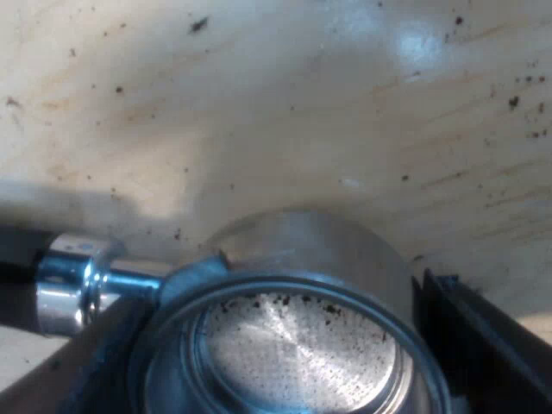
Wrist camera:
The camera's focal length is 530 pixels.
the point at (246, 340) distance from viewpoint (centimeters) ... 11.8
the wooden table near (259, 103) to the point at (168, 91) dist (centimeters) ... 2.1
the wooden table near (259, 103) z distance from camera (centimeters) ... 11.7
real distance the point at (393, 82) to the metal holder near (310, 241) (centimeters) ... 3.7
